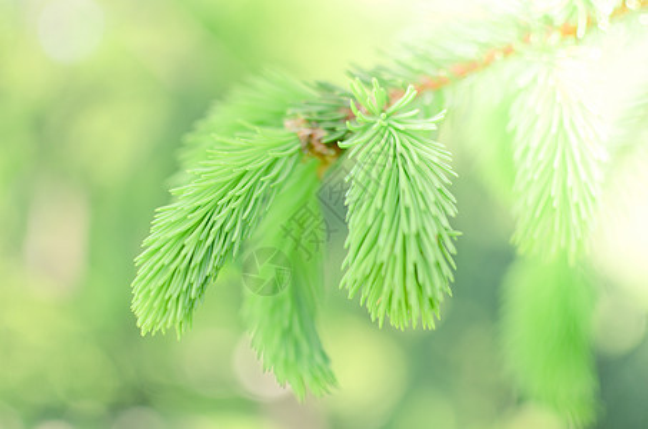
Query: What depth does the camera see the conifer sprig at (398, 212) at? Round it.
Result: 0.16 m.
Query: distance camera the point at (168, 225)
Round it.
Result: 0.18 m.
Query: How far away from the viewer does the point at (228, 179) sit? Round it.
Result: 0.18 m.
Query: If I'm looking through this camera, how far away is the point at (316, 365)? Round it.
Result: 0.20 m.
Query: From where this photo was taken, how far away is the point at (550, 43)? Round it.
Result: 0.20 m.
Query: What is the Euclidean distance between the conifer sprig at (398, 212) and the point at (168, 225)? Round it.
Result: 0.06 m.
